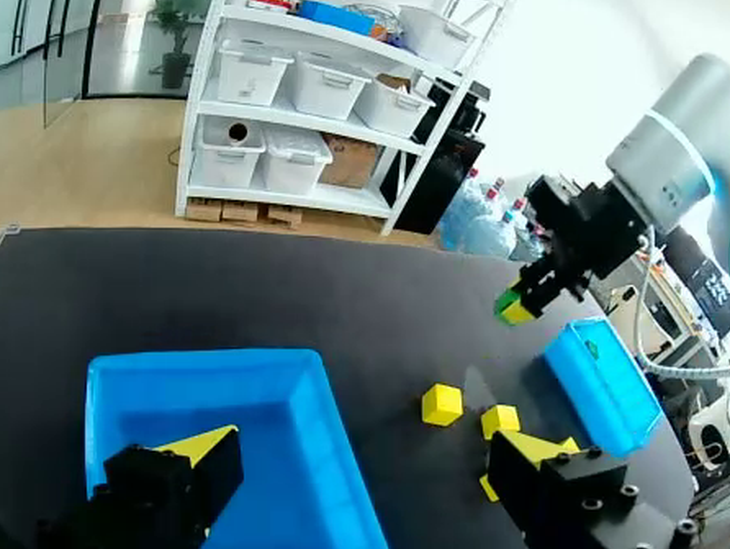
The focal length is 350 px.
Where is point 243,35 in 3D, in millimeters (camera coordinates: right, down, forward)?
(-578, -1172, 1298)

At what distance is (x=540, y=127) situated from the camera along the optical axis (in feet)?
8.05

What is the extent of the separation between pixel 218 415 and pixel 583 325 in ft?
1.74

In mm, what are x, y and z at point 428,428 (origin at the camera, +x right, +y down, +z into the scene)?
(64, 153, 317)

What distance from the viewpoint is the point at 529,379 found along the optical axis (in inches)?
17.12

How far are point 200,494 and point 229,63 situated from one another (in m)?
1.39

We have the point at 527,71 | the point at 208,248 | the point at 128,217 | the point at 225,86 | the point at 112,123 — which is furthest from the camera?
the point at 527,71

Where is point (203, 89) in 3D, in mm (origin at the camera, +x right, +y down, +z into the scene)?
(-665, -791, 1182)

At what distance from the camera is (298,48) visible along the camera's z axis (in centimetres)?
144.2

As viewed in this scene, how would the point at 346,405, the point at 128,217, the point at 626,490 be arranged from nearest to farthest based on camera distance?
the point at 626,490
the point at 346,405
the point at 128,217

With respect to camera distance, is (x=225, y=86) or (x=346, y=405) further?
(x=225, y=86)

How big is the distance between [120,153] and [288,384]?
2095mm

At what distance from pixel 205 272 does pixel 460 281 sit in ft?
1.24

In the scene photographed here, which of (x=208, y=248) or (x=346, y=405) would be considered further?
(x=208, y=248)

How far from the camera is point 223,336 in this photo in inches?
11.90

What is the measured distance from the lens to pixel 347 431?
28.4 cm

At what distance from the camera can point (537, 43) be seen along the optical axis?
6.403 feet

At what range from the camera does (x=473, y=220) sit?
1847mm

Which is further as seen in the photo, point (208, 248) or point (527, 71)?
point (527, 71)

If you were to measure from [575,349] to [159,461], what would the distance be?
518mm

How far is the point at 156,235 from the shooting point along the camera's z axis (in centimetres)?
35.5

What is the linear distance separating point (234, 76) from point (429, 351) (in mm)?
1256

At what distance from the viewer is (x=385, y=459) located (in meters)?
0.28
